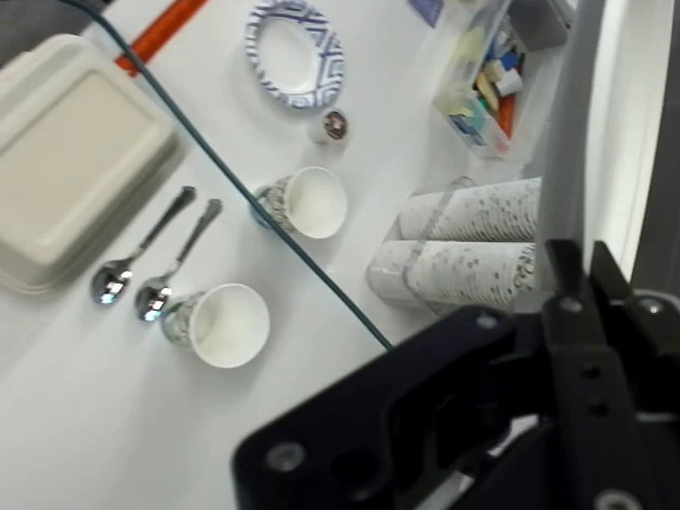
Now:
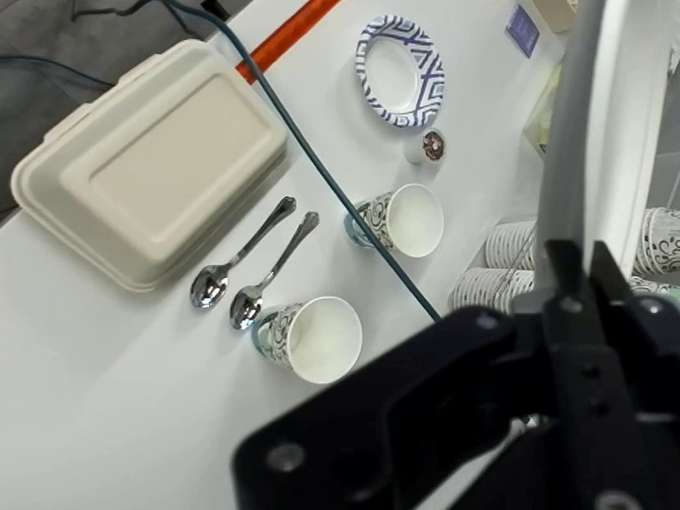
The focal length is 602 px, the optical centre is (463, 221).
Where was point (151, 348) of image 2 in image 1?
[53, 347]
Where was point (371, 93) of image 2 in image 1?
[265, 76]
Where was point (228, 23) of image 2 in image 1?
[105, 11]
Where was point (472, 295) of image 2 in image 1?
[387, 268]
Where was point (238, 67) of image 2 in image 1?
[118, 60]
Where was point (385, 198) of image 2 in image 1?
[283, 183]
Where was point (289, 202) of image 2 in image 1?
[188, 191]
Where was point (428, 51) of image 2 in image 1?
[324, 29]
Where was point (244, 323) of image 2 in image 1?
[150, 314]
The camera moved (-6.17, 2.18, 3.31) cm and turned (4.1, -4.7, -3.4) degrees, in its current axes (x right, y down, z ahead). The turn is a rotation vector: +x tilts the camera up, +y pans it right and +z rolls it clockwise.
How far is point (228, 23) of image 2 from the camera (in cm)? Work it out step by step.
Same point in image 1: (105, 11)
Lens distortion: small
With the camera's turn undone = (105, 11) rotated by (-4.1, 4.7, 3.4) degrees = (187, 48)
Parallax in x = 187 - 228 = -41 px
Pixels from centre = 187 - 463 = -276 px
Depth = (focal length * move right - pixels from centre * move ahead) / parallax = (602 * (-6.17) - (-276) * 3.31) / (-41) = (-3714.34 - (-913.56)) / (-41) = -2800.78 / (-41) = 68.3 cm
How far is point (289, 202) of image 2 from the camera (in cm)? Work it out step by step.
Same point in image 1: (188, 191)
Lens distortion: small
With the camera's turn undone = (188, 191) rotated by (-4.1, 4.7, 3.4) degrees = (247, 220)
Parallax in x = 247 - 289 = -42 px
Pixels from centre = 247 - 463 = -216 px
Depth = (focal length * move right - pixels from centre * move ahead) / parallax = (602 * (-6.17) - (-216) * 3.31) / (-42) = (-3714.34 - (-714.96)) / (-42) = -2999.38 / (-42) = 71.4 cm
